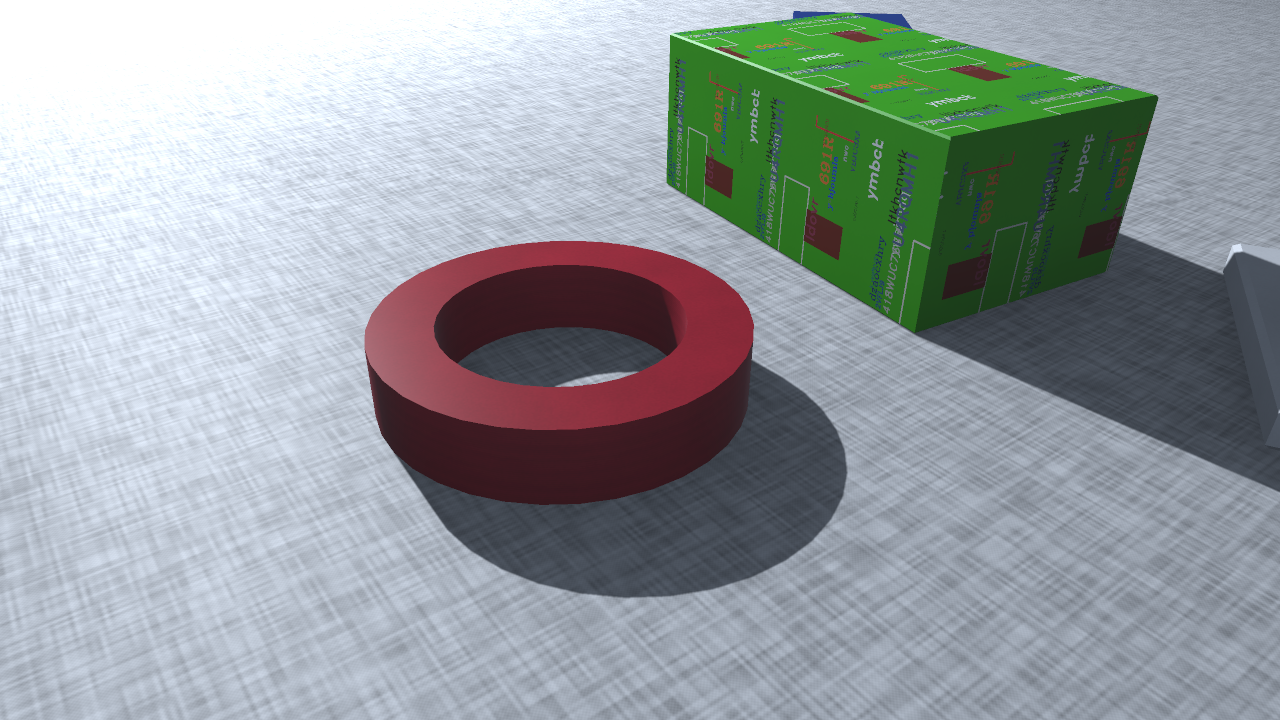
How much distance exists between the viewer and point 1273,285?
329 millimetres

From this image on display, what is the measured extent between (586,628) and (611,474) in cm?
4.6

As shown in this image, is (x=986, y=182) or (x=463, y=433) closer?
(x=463, y=433)

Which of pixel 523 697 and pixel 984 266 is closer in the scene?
pixel 523 697

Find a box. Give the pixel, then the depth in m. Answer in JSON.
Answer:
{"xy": [904, 159], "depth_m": 0.310}

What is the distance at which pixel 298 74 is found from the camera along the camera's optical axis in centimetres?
61.6

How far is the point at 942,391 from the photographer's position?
29.6cm

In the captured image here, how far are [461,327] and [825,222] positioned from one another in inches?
5.61

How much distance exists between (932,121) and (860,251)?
0.177 ft

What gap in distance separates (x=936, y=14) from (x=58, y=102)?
664mm

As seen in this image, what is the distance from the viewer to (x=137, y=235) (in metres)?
0.392

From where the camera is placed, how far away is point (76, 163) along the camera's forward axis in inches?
18.35

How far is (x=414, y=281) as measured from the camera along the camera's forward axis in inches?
11.98

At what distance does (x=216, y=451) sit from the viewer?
265 millimetres

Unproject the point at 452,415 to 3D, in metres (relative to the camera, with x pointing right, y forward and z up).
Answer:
(-0.048, 0.239, -0.014)

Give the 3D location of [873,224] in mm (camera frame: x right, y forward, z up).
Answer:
(82, 331, 48)

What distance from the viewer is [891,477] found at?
258mm

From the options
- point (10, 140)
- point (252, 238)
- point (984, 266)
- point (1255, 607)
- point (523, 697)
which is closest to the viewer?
point (523, 697)
